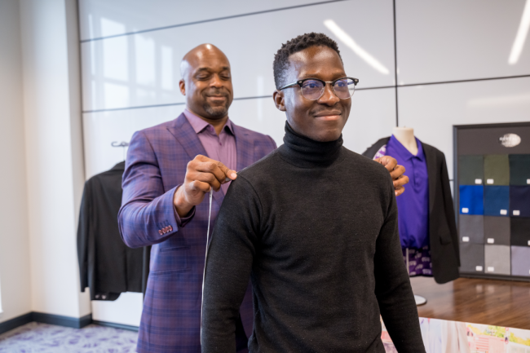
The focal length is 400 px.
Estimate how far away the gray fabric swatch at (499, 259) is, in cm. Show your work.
Opposite edges: (497, 244), (497, 273)
Physical span ≈ 17.6 cm
Apparent span = 273 − 244 = 29 px
Depth = focal length × physical span ÷ apparent span = 400 × 17.6 ÷ 29 = 242.8 cm
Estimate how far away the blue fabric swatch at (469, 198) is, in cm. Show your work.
Opposite edges: (471, 185), (471, 214)
Physical span ≈ 18.5 cm
Apparent span = 214 − 185 = 29 px
Depth = focal length × physical span ÷ apparent span = 400 × 18.5 ÷ 29 = 255.2 cm
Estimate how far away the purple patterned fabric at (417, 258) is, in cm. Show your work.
Opposite edges: (426, 245), (429, 276)
Physical span ≈ 17.2 cm
Apparent span = √((429 − 426)² + (276 − 245)²) = 31 px
Depth = focal length × physical span ÷ apparent span = 400 × 17.2 ÷ 31 = 221.9 cm
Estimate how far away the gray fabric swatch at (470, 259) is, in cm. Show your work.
Opposite edges: (472, 243), (472, 272)
Physical span ≈ 18.2 cm
Apparent span = 272 − 243 = 29 px
Depth = focal length × physical span ÷ apparent span = 400 × 18.2 ÷ 29 = 251.0 cm
